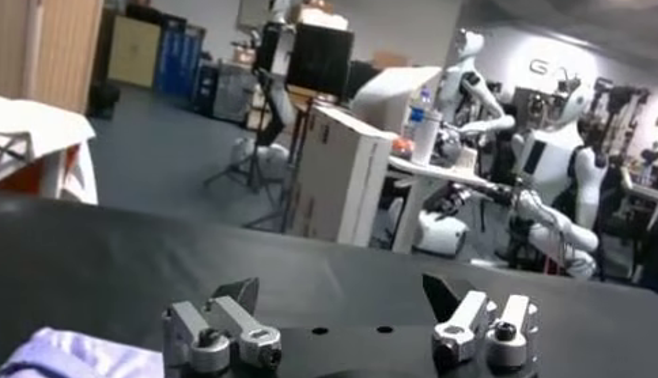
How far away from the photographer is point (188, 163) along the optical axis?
3.873 metres

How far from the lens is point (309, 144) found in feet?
6.393

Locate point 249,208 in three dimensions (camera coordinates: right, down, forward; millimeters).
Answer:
(-564, 139, 3169)

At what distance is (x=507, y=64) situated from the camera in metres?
6.593

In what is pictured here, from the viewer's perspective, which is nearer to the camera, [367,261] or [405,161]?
[367,261]

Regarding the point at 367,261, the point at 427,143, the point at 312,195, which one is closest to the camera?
the point at 367,261

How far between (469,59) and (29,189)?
2.517 meters

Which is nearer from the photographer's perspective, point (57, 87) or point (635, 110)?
point (57, 87)

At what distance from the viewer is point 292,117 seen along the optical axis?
13.372ft

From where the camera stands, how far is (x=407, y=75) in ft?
9.134

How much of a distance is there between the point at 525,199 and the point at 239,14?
638.4cm

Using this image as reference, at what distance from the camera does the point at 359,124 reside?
160.5 cm

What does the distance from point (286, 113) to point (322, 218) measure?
8.286 feet

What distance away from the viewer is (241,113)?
6.236m

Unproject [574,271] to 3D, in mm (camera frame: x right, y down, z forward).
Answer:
(1174, 393, 2139)

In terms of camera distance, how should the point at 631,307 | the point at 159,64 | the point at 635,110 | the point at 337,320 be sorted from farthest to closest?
the point at 159,64 > the point at 635,110 > the point at 631,307 > the point at 337,320

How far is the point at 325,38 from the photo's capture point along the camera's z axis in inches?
86.76

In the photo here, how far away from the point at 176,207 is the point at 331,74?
136.4 centimetres

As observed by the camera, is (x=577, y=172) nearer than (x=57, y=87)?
Yes

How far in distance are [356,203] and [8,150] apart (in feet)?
3.105

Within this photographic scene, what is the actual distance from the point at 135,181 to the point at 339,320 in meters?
2.980

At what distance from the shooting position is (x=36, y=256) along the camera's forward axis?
44.5cm

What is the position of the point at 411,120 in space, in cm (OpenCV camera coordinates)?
(30.8, -25.7, 167.6)
